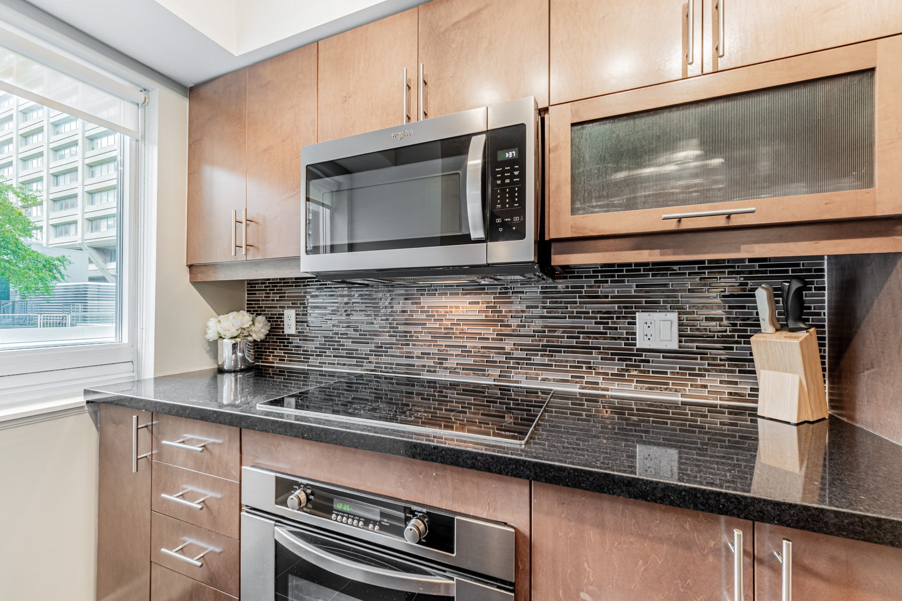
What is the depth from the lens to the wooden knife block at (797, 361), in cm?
97.9
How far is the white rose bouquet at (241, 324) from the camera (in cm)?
181.7
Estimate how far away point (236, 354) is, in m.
1.792
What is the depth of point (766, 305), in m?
1.031
